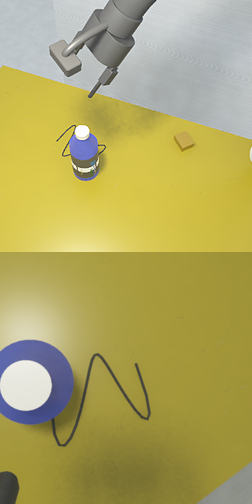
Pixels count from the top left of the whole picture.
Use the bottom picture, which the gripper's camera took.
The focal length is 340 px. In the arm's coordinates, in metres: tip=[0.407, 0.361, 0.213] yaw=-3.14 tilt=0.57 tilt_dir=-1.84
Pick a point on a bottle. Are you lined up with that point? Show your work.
Bottle: at (30, 382)
Where the gripper would land: (76, 400)
Offset right in the picture ~ -0.040 m
Offset up in the picture ~ 0.027 m
Picture right, in the arm's axes = (cos(yaw), sin(yaw)) = (cos(-3.14), sin(-3.14)) = (-1.000, -0.002)
Picture up, in the arm's axes = (-sin(yaw), cos(yaw)) = (0.002, -1.000)
Move = offset right * picture right + offset up * picture up = -0.040 * (-1.000, -0.002) + 0.027 * (0.002, -1.000) = (0.040, -0.027) m
Goal = tip + move = (0.407, 0.361) + (0.040, -0.027) = (0.447, 0.334) m
Distance to move = sqrt(0.040**2 + (-0.027)**2) = 0.048 m
Lined up (within 0.02 m)? 0.048 >= 0.02, so no
